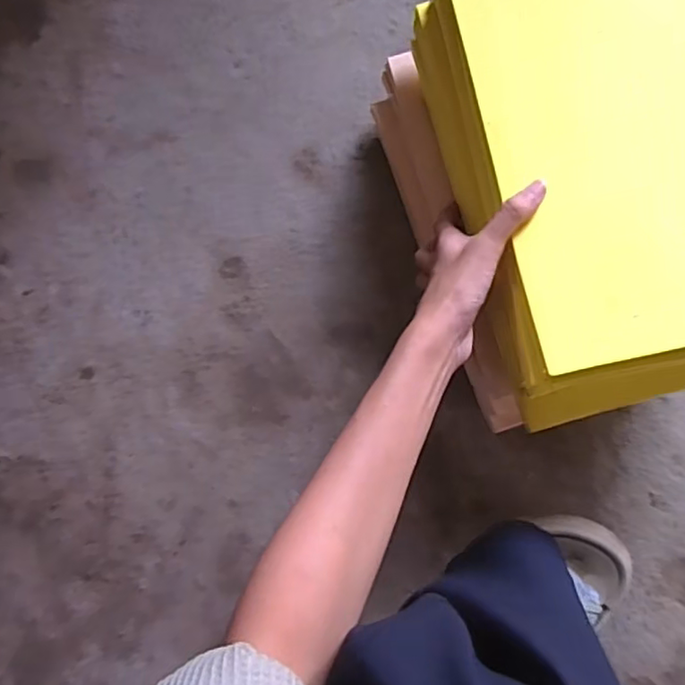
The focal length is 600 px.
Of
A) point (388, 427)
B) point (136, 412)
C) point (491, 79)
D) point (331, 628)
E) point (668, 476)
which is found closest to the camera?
point (331, 628)

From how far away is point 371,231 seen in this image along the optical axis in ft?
1.80

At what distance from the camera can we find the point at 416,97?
1.590 ft

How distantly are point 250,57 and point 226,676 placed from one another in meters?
0.52

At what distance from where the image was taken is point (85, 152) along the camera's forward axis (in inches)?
23.05

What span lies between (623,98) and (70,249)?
0.49 metres

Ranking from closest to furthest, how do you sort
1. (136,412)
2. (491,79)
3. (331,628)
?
1. (331,628)
2. (491,79)
3. (136,412)

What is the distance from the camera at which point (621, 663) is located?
513mm

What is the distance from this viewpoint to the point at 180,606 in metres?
0.55

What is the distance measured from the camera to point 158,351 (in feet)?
1.88

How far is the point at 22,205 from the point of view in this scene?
23.37 inches

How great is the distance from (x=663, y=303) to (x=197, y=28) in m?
0.49

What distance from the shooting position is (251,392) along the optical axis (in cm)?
55.3

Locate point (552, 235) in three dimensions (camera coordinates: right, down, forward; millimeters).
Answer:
(130, -66, 370)

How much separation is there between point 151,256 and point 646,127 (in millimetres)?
428

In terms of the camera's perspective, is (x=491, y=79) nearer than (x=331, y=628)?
No

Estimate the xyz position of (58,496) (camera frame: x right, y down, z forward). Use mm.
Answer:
(-269, 146, 577)

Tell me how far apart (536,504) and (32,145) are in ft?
1.93

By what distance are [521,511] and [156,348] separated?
0.37 m

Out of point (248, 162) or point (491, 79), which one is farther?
point (248, 162)

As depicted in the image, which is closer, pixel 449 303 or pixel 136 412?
pixel 449 303

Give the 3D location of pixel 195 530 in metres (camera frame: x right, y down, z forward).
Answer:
(-0.134, 0.172, 0.554)

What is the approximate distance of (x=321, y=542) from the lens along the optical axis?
1.027ft
